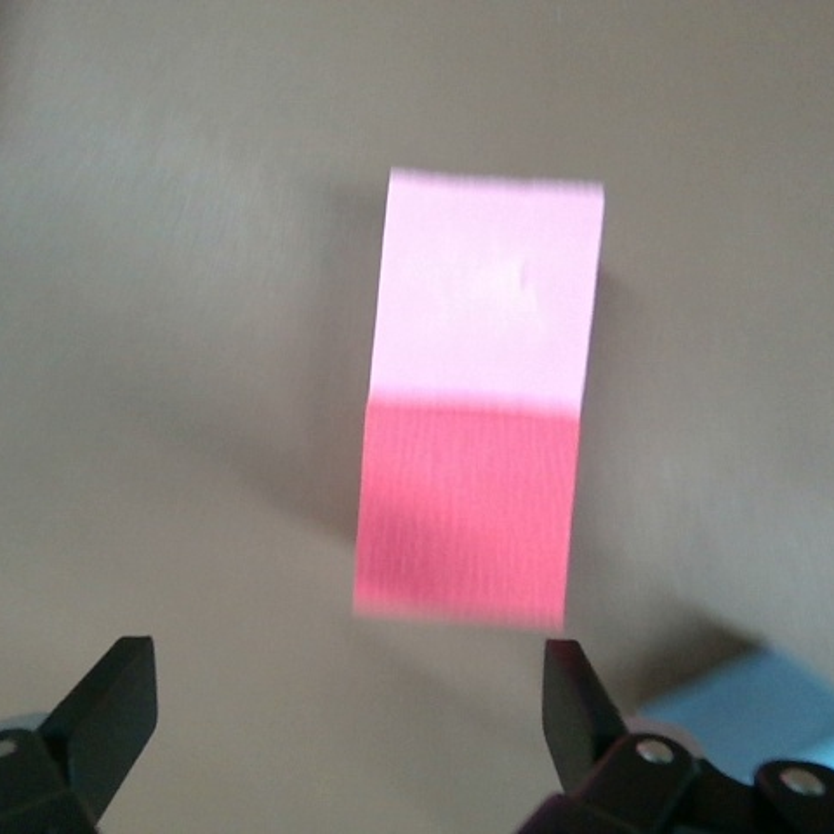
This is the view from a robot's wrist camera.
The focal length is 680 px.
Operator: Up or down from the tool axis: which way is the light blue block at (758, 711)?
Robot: down
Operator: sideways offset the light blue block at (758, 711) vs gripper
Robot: 13 centimeters to the right
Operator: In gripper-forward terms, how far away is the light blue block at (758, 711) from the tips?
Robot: 6 centimeters
